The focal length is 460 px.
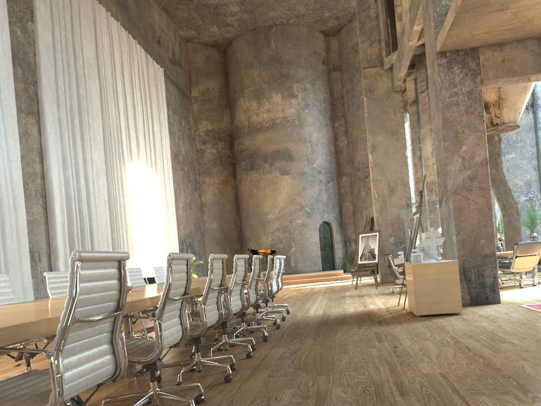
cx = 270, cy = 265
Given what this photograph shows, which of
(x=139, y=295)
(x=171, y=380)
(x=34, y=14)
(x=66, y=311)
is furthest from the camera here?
(x=34, y=14)

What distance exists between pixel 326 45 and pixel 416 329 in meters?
20.3

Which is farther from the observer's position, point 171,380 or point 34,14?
point 34,14

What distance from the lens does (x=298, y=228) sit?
2089 centimetres

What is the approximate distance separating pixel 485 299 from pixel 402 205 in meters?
7.30

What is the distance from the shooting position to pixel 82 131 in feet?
38.1

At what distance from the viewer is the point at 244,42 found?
21338 millimetres

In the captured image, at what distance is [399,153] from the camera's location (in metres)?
13.9

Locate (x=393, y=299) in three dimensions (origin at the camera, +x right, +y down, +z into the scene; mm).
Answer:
(2389, 651, 8993)

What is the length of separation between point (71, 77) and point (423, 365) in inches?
438

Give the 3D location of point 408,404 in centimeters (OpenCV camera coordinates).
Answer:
(82, 82, 275)

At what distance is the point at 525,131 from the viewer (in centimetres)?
1284

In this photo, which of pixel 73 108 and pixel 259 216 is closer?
pixel 73 108

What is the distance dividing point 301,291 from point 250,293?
846cm

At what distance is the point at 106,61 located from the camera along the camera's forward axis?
13.3 meters

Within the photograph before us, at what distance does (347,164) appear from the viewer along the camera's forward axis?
73.4ft

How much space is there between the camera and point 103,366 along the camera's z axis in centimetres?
211

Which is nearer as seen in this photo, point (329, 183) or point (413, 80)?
point (413, 80)

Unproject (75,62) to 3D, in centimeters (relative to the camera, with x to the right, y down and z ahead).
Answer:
(-489, -508, 1162)

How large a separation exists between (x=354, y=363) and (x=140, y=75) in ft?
47.9

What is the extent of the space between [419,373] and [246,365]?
5.09ft

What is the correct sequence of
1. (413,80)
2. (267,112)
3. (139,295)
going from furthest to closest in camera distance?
(267,112) > (413,80) > (139,295)

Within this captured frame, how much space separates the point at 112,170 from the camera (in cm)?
1297
